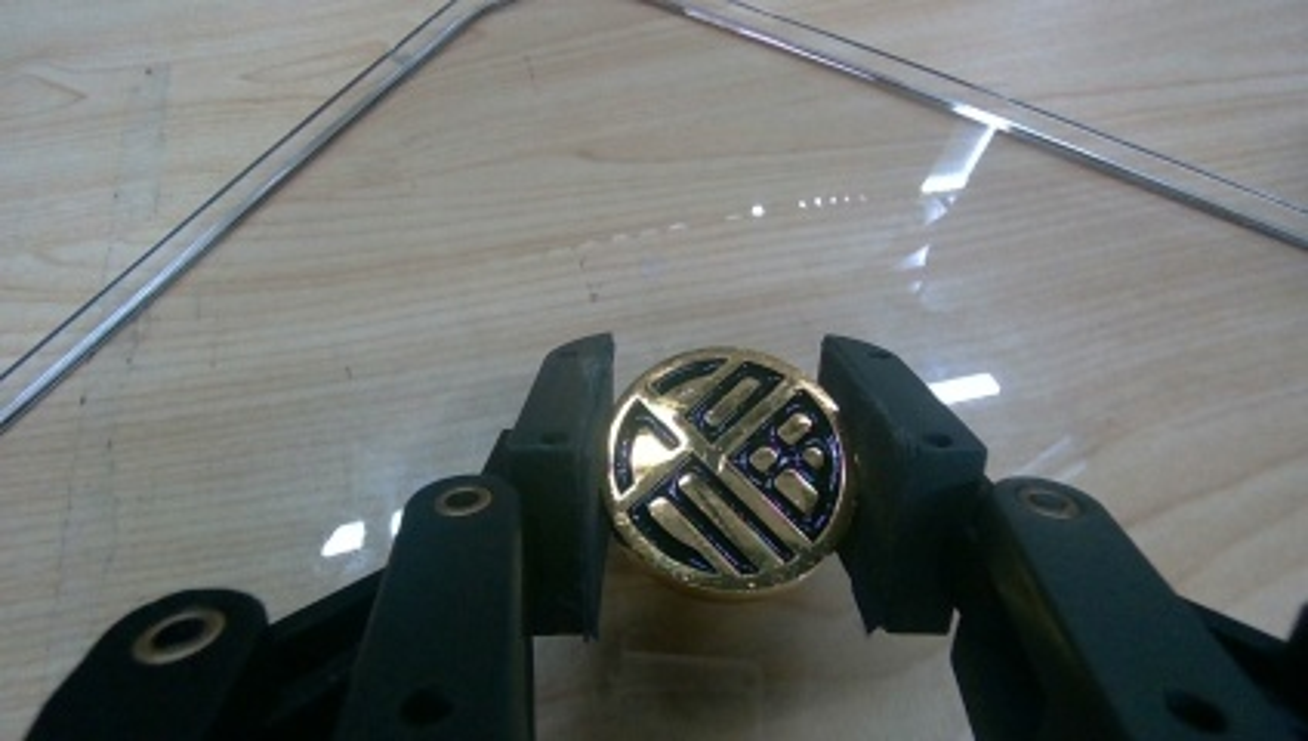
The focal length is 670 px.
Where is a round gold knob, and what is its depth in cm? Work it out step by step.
Location: (729, 504)
Edges: (728, 350), (728, 594)
Size in pixels = 594 - 350 = 244 px
Real size ≈ 2.9 cm
Depth = focal length × real size / size in pixels = 670 × 2.9 / 244 = 8.0 cm
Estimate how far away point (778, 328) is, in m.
0.14
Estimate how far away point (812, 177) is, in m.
0.15
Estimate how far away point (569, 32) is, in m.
0.18
